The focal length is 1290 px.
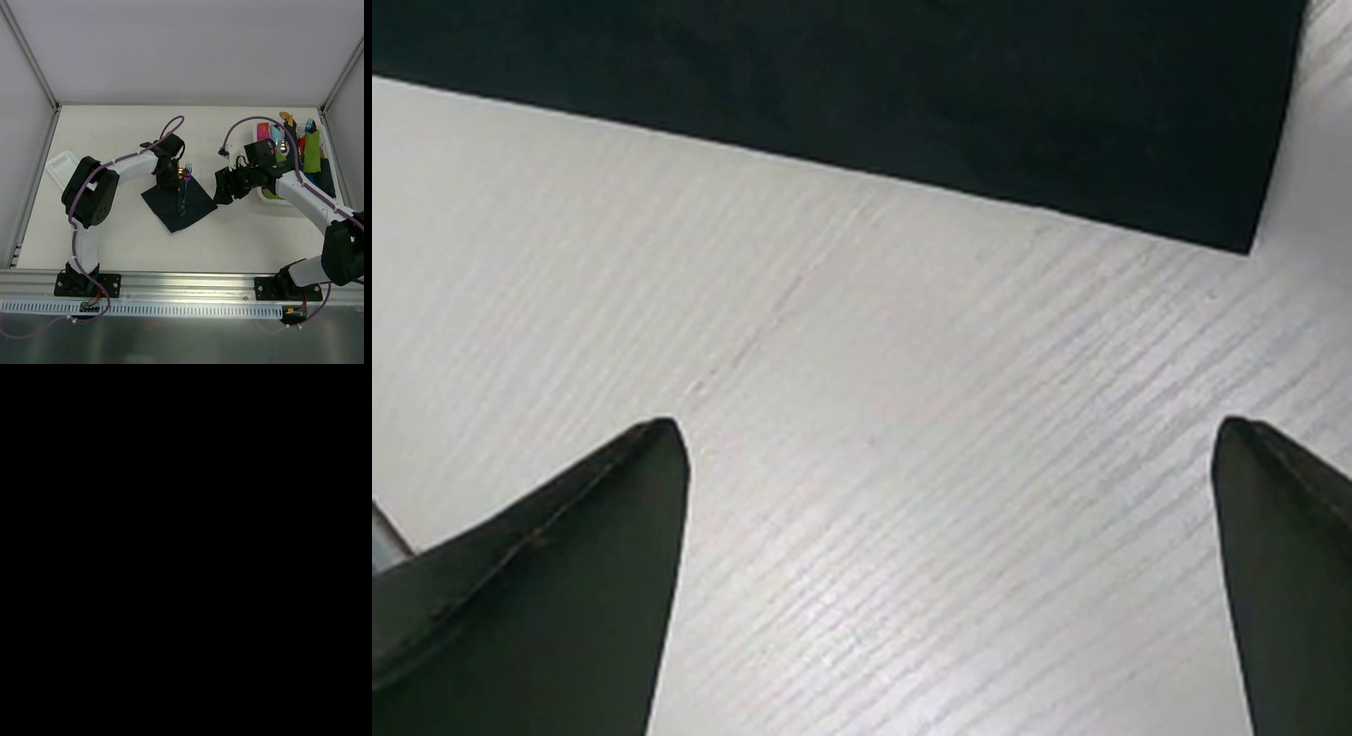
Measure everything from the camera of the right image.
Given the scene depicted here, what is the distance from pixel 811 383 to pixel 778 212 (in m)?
0.037

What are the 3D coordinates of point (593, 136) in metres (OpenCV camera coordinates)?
(-0.060, -0.052, 0.291)

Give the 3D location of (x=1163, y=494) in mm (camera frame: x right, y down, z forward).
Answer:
(59, 25, 248)

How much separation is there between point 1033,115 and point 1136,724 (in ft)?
0.411

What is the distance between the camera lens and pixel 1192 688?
10.05 inches

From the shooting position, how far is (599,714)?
0.393 feet

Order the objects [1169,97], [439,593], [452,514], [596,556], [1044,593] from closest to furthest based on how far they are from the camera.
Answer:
[439,593] → [596,556] → [1169,97] → [1044,593] → [452,514]

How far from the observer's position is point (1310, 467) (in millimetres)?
124

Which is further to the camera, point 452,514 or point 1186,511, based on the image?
point 452,514

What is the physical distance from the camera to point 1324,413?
228 millimetres

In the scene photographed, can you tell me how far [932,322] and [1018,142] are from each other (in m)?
0.042

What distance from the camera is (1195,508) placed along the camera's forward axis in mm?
245

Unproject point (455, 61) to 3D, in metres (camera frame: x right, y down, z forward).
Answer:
(-0.092, -0.070, 0.296)

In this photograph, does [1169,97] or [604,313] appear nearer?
[1169,97]

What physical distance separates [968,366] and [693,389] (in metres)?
0.069

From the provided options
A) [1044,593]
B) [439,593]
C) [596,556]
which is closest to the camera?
[439,593]

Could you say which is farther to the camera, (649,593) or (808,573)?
(808,573)

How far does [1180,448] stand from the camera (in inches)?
9.58

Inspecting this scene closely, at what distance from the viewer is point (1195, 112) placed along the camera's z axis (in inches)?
8.82

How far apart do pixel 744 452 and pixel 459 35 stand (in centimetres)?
11.4

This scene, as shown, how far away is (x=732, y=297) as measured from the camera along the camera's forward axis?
11.17 inches

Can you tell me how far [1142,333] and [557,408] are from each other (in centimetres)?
14.8

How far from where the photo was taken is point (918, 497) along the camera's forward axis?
274mm
